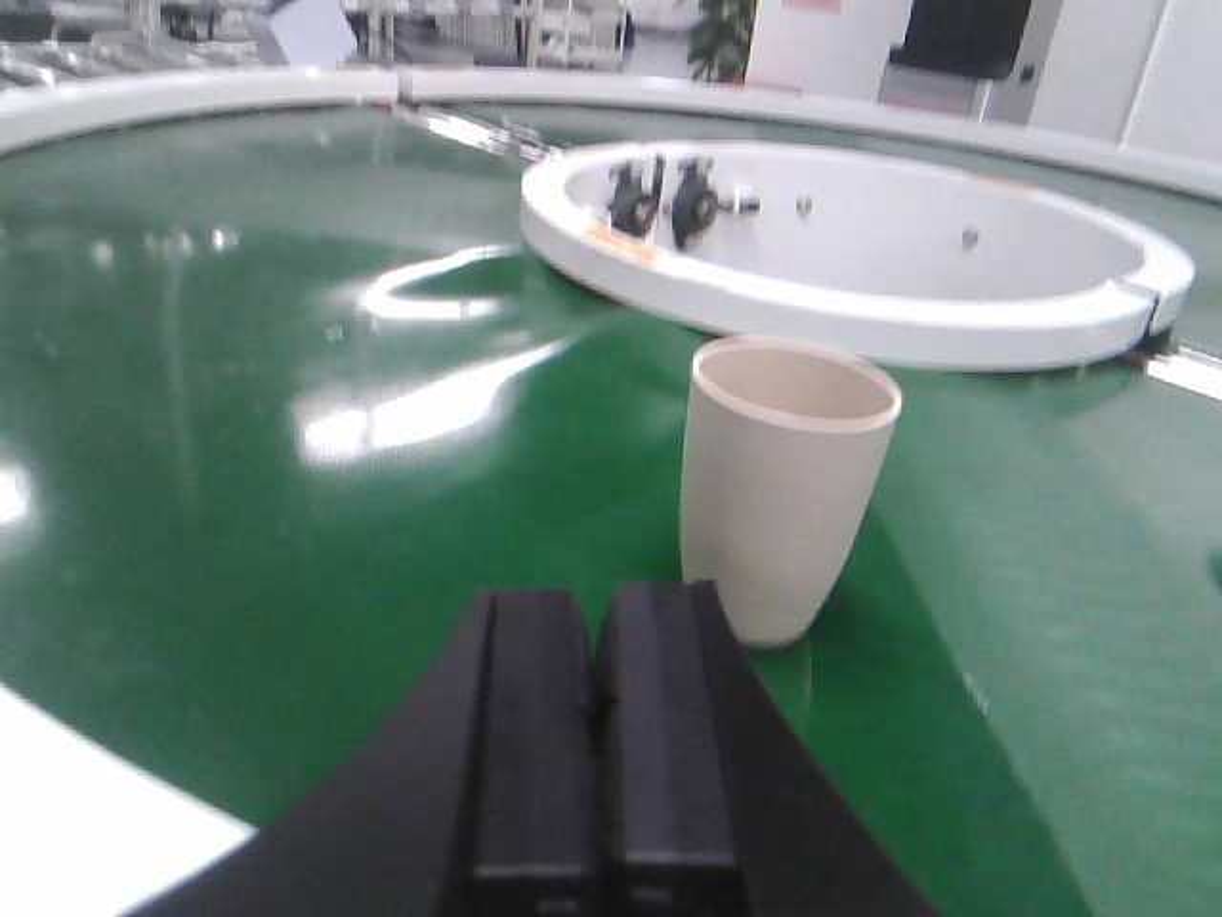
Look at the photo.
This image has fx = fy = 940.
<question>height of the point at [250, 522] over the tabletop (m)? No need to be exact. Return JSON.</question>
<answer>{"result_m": 0.00}</answer>
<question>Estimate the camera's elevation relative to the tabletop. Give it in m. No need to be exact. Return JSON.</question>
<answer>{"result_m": 0.24}</answer>
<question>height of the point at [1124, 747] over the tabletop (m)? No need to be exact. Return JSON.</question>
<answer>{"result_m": 0.00}</answer>
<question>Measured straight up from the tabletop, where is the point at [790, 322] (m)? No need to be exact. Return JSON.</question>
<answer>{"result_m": 0.02}</answer>
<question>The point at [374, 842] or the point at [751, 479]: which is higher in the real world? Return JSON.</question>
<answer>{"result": "point at [374, 842]"}</answer>
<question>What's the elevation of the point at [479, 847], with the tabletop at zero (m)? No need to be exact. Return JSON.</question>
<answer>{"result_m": 0.17}</answer>
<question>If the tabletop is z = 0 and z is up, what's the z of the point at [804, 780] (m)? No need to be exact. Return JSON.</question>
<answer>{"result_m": 0.17}</answer>
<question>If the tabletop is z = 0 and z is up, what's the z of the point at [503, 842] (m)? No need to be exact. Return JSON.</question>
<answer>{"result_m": 0.17}</answer>
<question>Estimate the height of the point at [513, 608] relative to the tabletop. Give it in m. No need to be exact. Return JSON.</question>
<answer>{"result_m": 0.17}</answer>
